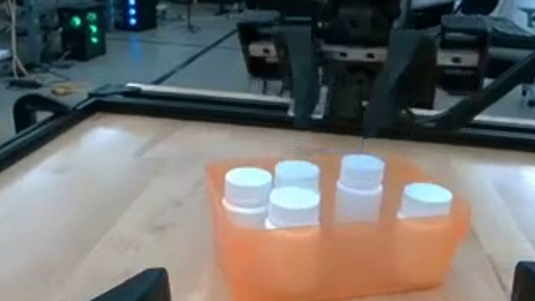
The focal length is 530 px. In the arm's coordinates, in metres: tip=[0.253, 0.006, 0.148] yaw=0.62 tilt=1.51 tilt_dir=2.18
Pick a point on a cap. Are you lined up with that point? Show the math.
Cap: at (294, 211)
Where the gripper would land if it went straight down: below the picture
Gap right in the picture ≈ 0.002 m
Gap up in the picture ≈ 0.261 m
Picture right, in the arm's axes = (cos(yaw), sin(yaw)) = (cos(0.62), sin(0.62)) = (0.814, 0.581)
Picture up, in the arm's axes = (-sin(yaw), cos(yaw)) = (-0.581, 0.814)
Move = gap right * picture right + gap up * picture up = 0.002 * (0.814, 0.581) + 0.261 * (-0.581, 0.814) = (-0.150, 0.214) m
Target = tip + move = (0.253, 0.006) + (-0.150, 0.214) = (0.103, 0.220) m
Length of the move = sqrt((-0.150)^2 + 0.214^2) = 0.261 m
Lined up (within 0.02 m)? 0.261 >= 0.02, so no
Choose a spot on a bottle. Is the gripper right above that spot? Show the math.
Bottle: at (247, 182)
Where the gripper would land if it went straight down: below the picture
Gap right in the picture ≈ -0.035 m
Gap up in the picture ≈ 0.264 m
Picture right, in the arm's axes = (cos(yaw), sin(yaw)) = (cos(0.62), sin(0.62)) = (0.814, 0.581)
Picture up, in the arm's axes = (-sin(yaw), cos(yaw)) = (-0.581, 0.814)
Move = gap right * picture right + gap up * picture up = -0.035 * (0.814, 0.581) + 0.264 * (-0.581, 0.814) = (-0.182, 0.195) m
Target = tip + move = (0.253, 0.006) + (-0.182, 0.195) = (0.071, 0.201) m
Length of the move = sqrt((-0.182)^2 + 0.195^2) = 0.267 m
Lined up (within 0.02 m)? 0.267 >= 0.02, so no
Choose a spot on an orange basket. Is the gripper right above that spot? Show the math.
Orange basket: at (302, 266)
Where the gripper would land if it went straight down: below the picture
Gap right in the picture ≈ 0.009 m
Gap up in the picture ≈ 0.214 m
Picture right, in the arm's axes = (cos(yaw), sin(yaw)) = (cos(0.62), sin(0.62)) = (0.814, 0.581)
Picture up, in the arm's axes = (-sin(yaw), cos(yaw)) = (-0.581, 0.814)
Move = gap right * picture right + gap up * picture up = 0.009 * (0.814, 0.581) + 0.214 * (-0.581, 0.814) = (-0.117, 0.179) m
Target = tip + move = (0.253, 0.006) + (-0.117, 0.179) = (0.136, 0.185) m
Length of the move = sqrt((-0.117)^2 + 0.179^2) = 0.214 m
Lined up (within 0.02 m)? 0.214 >= 0.02, so no
